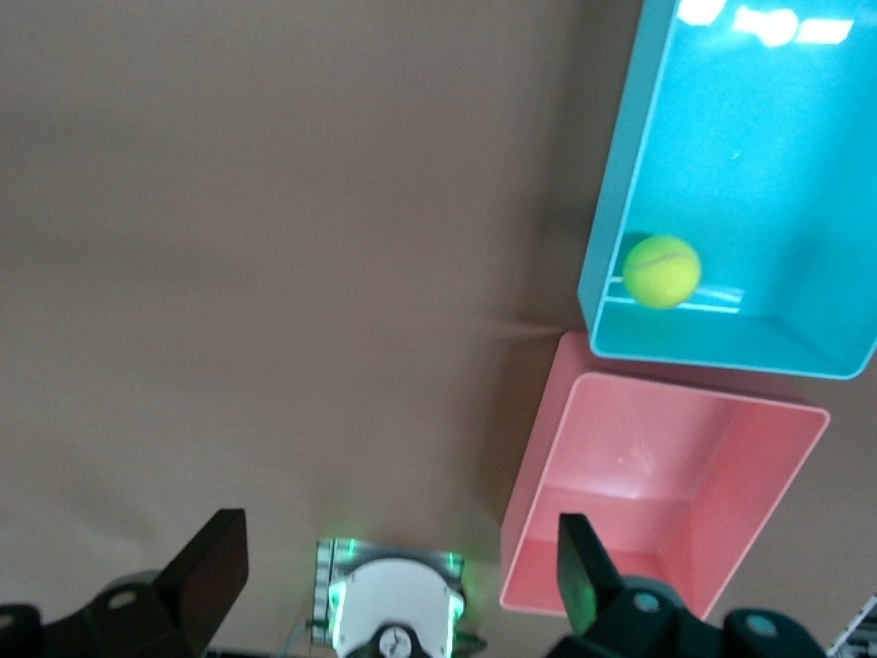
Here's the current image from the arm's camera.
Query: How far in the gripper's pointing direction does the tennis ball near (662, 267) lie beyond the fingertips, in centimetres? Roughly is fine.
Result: Approx. 29cm.
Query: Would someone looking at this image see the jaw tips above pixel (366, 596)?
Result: Yes.
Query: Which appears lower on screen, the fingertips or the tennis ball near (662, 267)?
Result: The fingertips.
